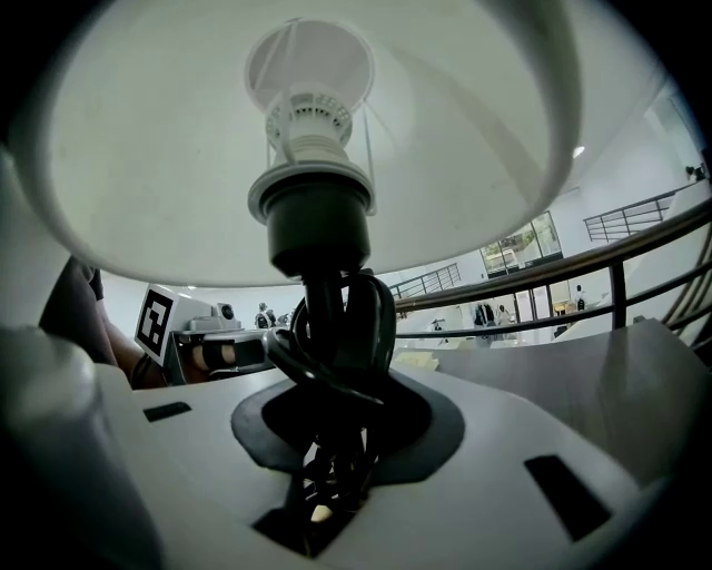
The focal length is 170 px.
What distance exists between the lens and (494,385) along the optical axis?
388 mm

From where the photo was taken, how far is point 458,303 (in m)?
0.756

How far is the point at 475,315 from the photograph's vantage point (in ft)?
21.721

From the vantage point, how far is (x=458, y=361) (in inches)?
24.14

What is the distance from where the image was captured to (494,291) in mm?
599

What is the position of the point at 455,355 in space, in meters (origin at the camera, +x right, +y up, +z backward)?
(0.454, -0.337, -0.667)

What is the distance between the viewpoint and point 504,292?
1.869ft

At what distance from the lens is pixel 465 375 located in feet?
1.653

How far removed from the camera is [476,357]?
58.2 centimetres

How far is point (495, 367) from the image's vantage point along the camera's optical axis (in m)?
0.466
